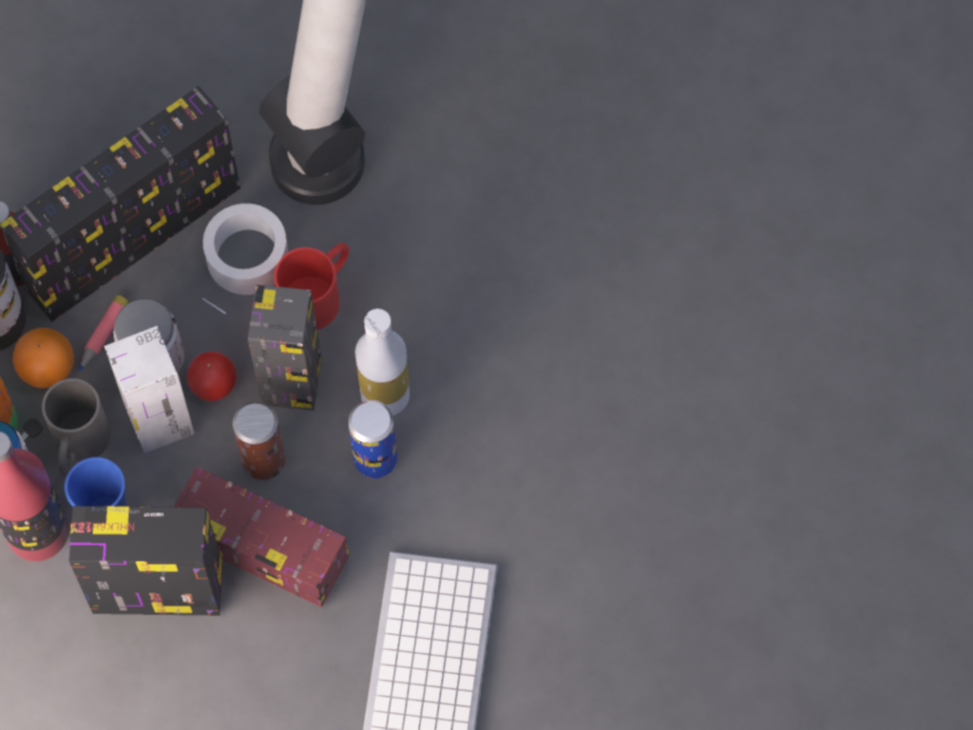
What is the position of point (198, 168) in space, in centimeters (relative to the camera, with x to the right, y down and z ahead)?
(-35.2, -24.0, 350.4)

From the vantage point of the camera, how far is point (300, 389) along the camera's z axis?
3455mm

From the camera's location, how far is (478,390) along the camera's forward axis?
11.571 feet

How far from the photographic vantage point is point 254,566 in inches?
134.02

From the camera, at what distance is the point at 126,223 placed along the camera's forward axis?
3.490 metres

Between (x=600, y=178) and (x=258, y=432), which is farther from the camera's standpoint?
(x=600, y=178)

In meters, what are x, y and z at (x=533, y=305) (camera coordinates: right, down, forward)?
(0.059, -0.074, 3.569)

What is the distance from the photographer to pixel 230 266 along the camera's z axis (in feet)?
11.611

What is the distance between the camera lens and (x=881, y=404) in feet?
11.537

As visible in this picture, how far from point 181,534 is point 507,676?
0.436m

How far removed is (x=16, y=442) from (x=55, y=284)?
0.721ft

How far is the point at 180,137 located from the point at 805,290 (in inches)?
31.38

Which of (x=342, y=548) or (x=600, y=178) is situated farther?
(x=600, y=178)

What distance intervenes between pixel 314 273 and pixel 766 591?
2.250 feet

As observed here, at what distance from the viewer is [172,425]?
136.02 inches

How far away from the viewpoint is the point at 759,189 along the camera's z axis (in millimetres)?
3626
